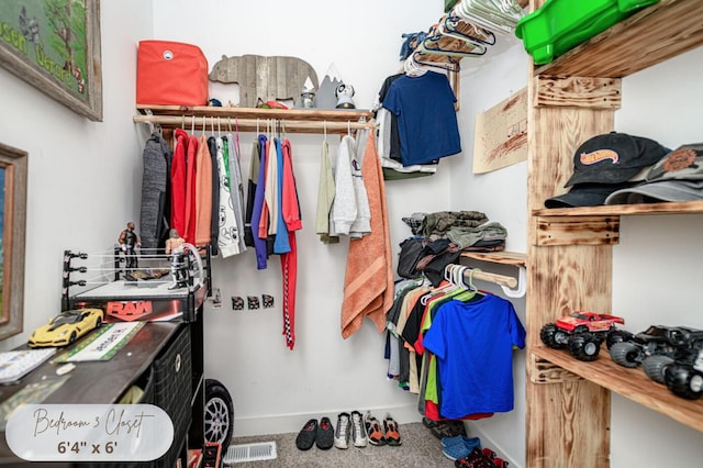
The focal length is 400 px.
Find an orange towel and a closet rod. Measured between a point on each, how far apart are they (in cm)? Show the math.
Orange towel: at (368, 257), depth ≈ 198.1 cm
Closet rod: at (249, 124), depth ≈ 193.3 cm
Difference across the image ≈ 86.8 cm
Depth difference = 198.1 − 193.3 = 4.8 cm
Straight-line distance = √(difference across the image² + depth difference²) = √(86.8² + 4.8²) = 86.9 cm
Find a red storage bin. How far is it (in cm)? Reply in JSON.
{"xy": [170, 74], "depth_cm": 184.2}
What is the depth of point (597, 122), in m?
1.399
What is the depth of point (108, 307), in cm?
123.9
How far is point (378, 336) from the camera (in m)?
2.280
